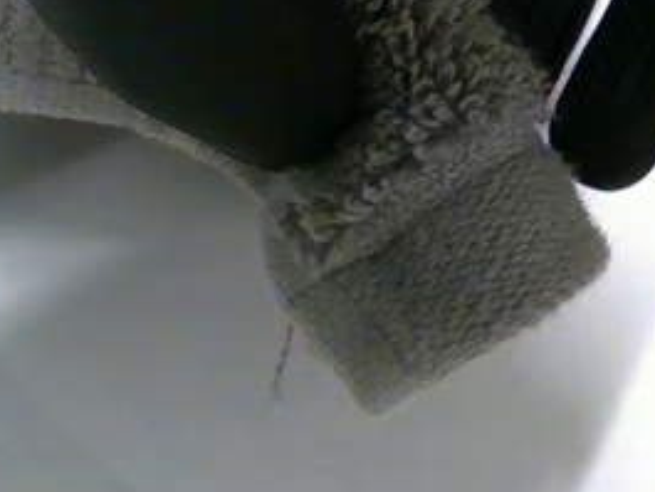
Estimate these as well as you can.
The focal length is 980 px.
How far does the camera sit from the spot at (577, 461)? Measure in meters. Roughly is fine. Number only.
0.19
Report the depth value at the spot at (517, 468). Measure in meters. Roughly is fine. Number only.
0.18
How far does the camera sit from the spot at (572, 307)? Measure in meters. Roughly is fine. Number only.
0.22
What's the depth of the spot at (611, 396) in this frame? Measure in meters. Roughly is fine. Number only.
0.20
